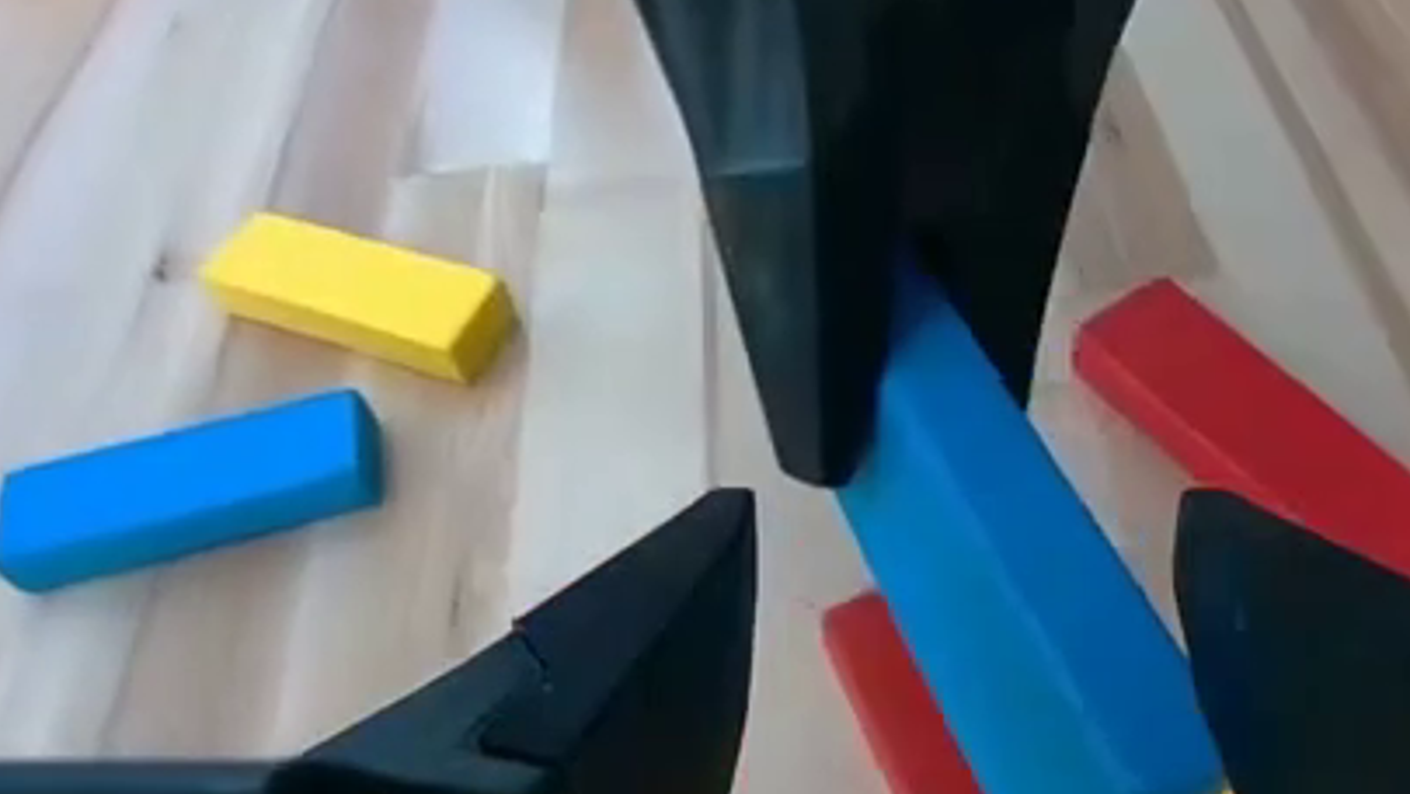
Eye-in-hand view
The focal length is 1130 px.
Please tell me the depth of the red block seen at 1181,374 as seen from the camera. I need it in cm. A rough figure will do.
~25 cm
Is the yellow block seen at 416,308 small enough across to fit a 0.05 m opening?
yes
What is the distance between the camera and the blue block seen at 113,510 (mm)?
~236 mm
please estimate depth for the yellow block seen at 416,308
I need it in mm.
~270 mm
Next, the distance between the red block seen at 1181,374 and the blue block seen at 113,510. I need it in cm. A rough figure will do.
~23 cm
